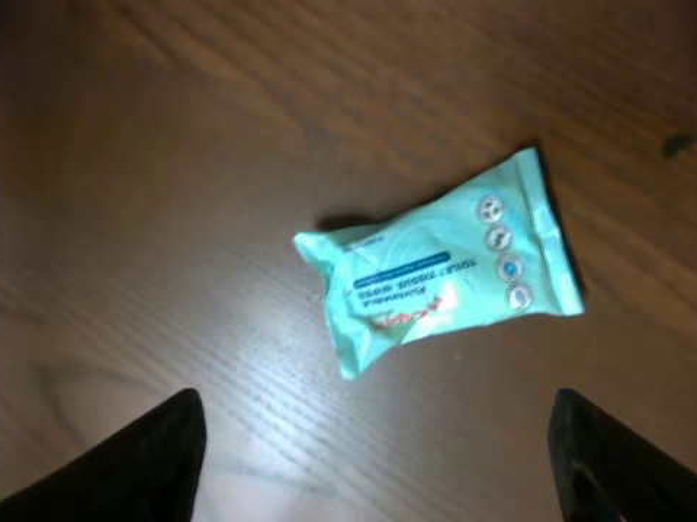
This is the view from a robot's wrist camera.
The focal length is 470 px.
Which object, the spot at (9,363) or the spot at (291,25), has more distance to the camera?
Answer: spot at (9,363)
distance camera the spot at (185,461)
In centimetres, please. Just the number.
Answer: 9.7
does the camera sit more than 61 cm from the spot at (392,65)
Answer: nope
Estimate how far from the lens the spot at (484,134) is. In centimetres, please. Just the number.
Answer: 24.6
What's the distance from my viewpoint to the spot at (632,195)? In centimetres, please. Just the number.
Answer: 23.5
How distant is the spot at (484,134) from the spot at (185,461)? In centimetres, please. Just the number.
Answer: 21.2
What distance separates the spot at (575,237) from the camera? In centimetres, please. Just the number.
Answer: 24.3
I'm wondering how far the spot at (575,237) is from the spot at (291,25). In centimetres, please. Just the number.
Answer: 19.3
